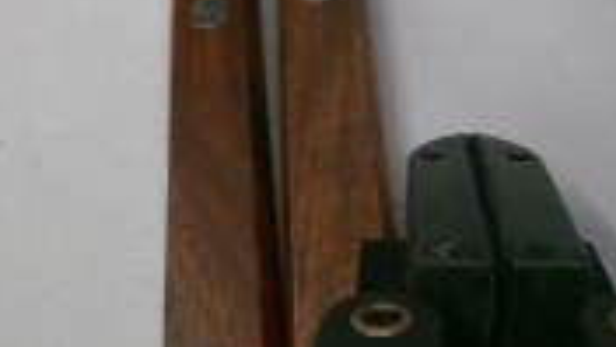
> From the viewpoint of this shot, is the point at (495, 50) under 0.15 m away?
yes
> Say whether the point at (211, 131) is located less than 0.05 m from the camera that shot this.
no
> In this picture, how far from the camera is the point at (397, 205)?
0.104 m
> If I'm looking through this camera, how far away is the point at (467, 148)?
0.096 m
